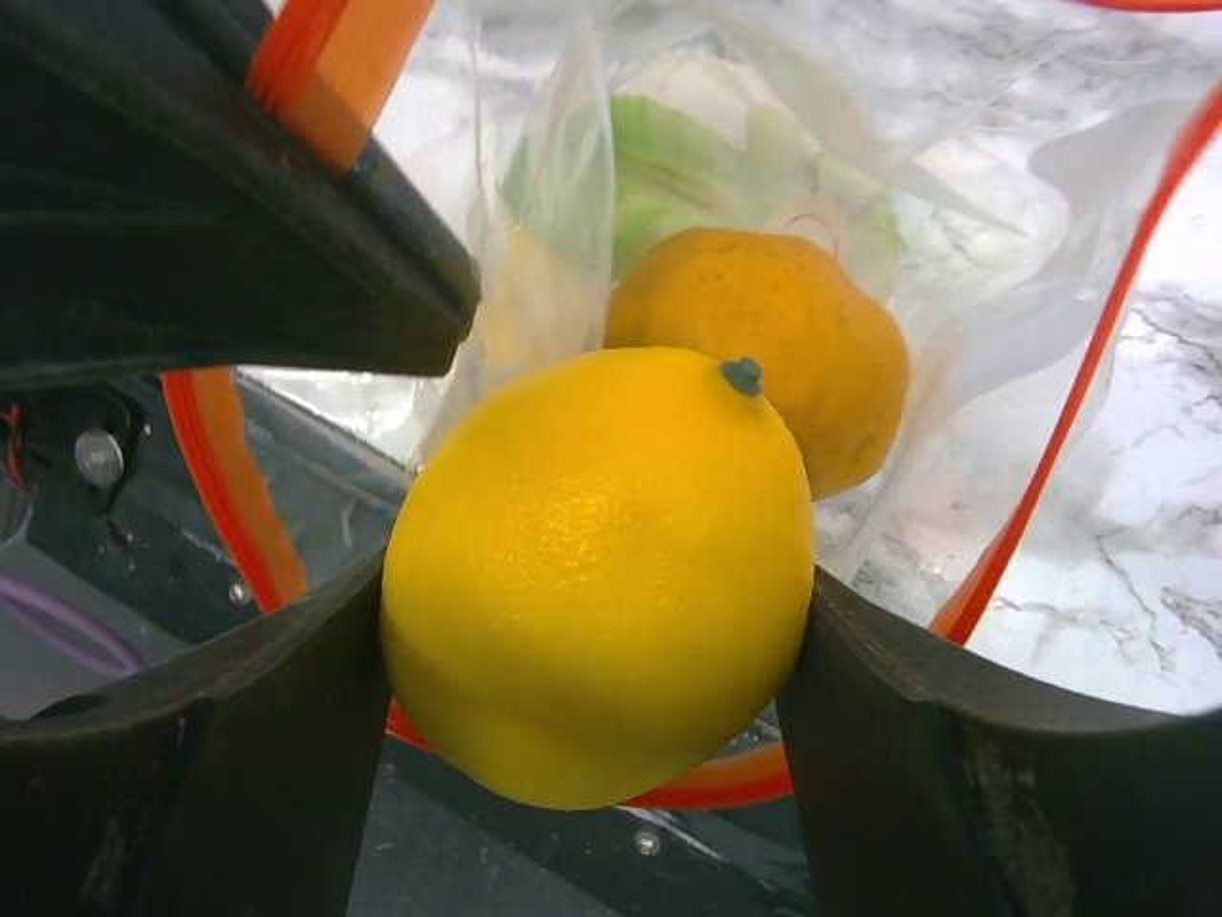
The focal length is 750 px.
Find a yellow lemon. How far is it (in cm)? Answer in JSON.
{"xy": [600, 554], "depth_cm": 9.7}
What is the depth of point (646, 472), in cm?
10.0
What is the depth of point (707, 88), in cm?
28.1
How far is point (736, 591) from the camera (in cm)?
10.1
